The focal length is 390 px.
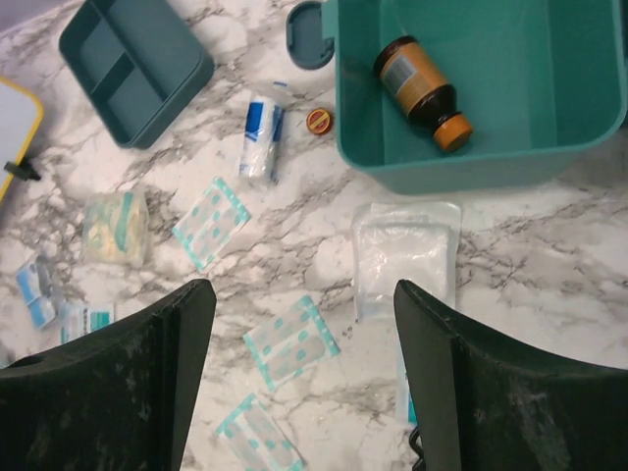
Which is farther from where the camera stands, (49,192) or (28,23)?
(28,23)

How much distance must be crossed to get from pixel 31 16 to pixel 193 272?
495mm

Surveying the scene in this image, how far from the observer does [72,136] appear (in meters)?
0.530

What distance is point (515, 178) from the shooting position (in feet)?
0.922

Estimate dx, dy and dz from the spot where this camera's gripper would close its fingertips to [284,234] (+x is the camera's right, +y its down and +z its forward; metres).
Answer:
(-0.028, -0.024, 0.251)

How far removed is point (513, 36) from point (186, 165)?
357 millimetres

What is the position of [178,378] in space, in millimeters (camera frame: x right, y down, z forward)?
(-41, 41, 112)

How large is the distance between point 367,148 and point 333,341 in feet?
0.612

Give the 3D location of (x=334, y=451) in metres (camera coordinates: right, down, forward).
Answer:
(0.016, 0.206, 0.368)

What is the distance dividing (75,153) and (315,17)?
420 mm

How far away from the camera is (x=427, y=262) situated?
1.086 ft

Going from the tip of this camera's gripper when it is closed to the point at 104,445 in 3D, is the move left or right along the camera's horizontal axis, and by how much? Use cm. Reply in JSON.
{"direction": "left", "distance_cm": 3.6}

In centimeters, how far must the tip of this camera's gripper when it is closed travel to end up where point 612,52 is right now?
20.7

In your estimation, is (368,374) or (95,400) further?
(368,374)

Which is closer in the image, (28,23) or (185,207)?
(185,207)

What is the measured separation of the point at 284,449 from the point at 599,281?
12.78 inches

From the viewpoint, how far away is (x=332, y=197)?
1.257 ft

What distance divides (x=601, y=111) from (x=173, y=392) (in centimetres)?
25.9

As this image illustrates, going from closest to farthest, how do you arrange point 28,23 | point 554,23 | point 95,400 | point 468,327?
point 95,400
point 468,327
point 554,23
point 28,23

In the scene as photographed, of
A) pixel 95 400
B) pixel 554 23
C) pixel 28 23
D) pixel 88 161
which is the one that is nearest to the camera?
pixel 95 400

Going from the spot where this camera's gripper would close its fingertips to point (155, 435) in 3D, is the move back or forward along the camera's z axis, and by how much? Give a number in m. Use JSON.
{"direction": "back", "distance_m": 0.053}

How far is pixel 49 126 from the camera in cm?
54.9

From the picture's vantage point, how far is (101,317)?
1.592 ft

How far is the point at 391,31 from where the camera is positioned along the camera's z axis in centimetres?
36.8

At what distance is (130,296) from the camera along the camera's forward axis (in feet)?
1.554

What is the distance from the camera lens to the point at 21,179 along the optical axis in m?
0.566

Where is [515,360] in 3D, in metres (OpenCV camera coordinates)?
(0.037, 0.023, 0.070)
